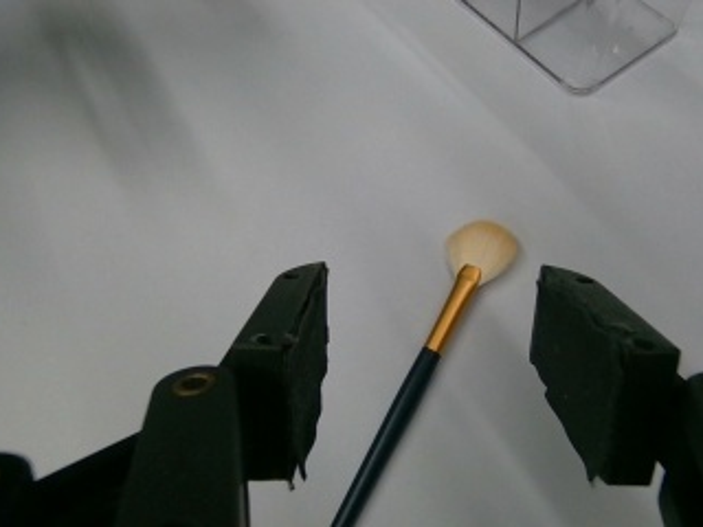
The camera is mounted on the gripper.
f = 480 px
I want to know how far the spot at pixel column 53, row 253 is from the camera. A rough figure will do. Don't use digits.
nine inches

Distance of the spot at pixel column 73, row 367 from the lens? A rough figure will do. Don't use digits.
eight inches

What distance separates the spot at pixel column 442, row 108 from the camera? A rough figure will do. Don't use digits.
eight inches

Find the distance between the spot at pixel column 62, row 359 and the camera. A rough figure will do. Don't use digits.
eight inches

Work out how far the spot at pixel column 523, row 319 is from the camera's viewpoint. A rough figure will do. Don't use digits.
seven inches

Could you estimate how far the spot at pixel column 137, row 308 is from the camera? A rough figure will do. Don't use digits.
eight inches

